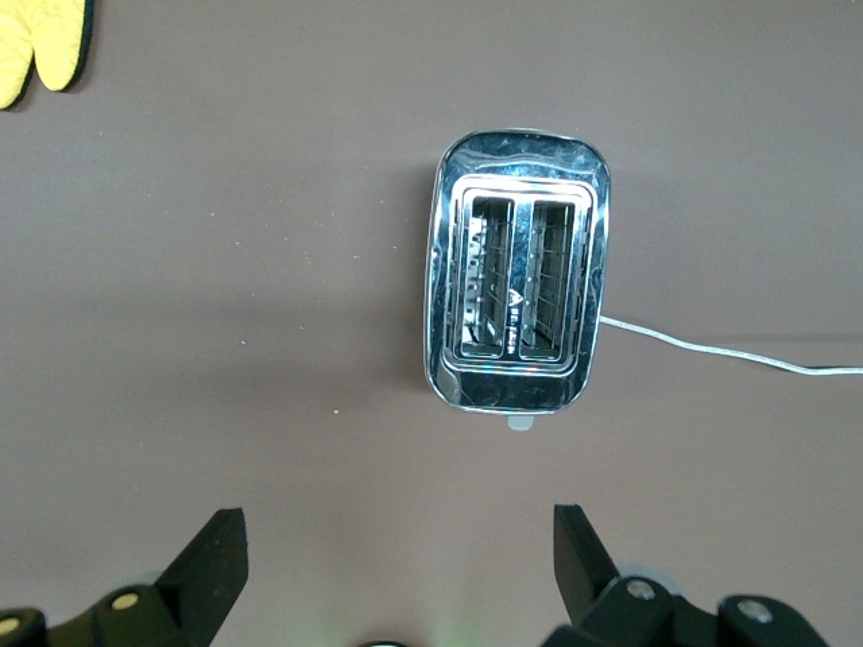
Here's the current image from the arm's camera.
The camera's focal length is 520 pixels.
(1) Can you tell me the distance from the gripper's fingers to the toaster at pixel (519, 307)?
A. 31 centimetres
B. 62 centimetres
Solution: A.
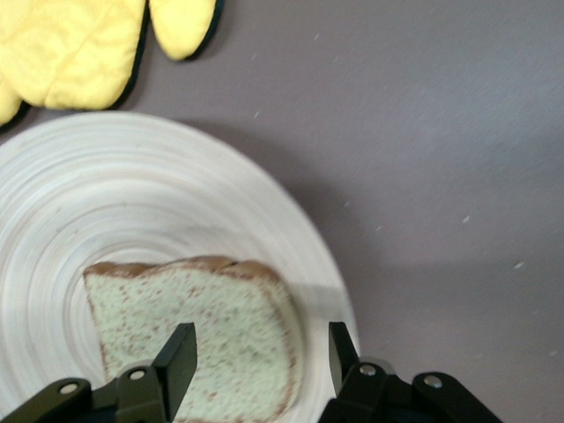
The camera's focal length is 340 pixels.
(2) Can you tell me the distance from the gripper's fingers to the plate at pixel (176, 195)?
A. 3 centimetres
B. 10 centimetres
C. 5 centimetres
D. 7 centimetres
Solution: B.
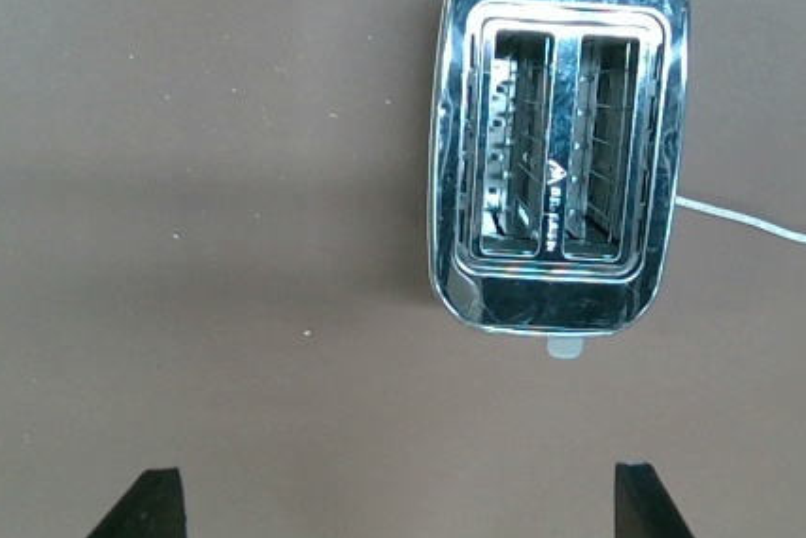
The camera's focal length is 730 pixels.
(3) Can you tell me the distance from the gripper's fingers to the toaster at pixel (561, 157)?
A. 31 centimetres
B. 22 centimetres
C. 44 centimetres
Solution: A.
